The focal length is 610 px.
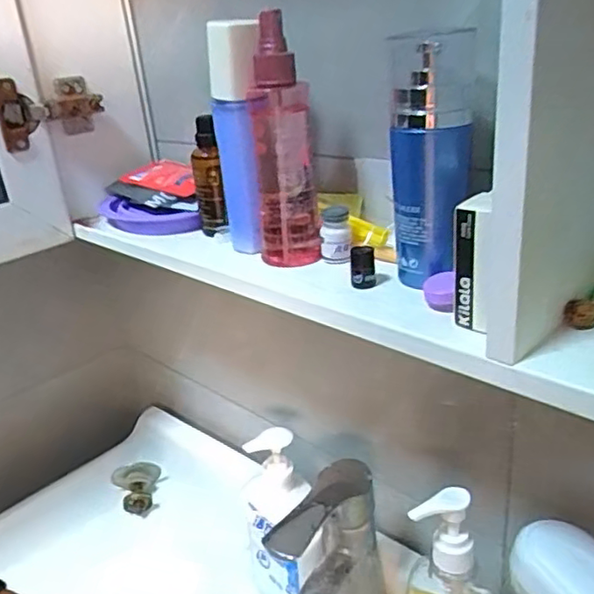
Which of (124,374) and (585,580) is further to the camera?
(124,374)

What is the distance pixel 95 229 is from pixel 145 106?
14.8cm

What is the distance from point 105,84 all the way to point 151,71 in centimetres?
4.7

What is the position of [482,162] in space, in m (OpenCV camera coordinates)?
(0.112, -0.081, 0.371)

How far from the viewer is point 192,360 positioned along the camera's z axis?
0.768m

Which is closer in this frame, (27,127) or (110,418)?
(27,127)

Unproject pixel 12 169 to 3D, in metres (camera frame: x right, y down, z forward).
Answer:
(-0.252, -0.113, 0.542)

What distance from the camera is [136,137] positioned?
2.060ft

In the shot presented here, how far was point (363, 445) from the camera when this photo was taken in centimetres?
57.8

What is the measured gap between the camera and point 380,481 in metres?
0.580

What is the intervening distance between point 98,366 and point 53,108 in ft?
1.345

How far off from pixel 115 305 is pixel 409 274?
559mm

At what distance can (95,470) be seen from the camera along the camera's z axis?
768 millimetres

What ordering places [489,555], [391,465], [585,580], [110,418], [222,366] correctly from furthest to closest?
1. [110,418]
2. [222,366]
3. [391,465]
4. [489,555]
5. [585,580]

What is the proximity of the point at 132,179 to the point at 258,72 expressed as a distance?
24.2cm

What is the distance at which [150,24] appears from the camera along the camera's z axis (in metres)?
0.583

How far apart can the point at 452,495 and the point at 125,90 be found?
481mm

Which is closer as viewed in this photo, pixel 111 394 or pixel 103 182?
pixel 103 182

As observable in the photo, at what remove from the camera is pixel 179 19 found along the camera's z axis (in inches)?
21.99

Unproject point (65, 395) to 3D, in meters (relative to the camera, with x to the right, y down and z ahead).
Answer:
(-0.317, 0.135, 0.836)

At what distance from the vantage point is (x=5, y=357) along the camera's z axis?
77.1cm

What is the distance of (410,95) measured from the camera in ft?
1.085

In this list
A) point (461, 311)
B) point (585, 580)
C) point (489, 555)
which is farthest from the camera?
point (489, 555)
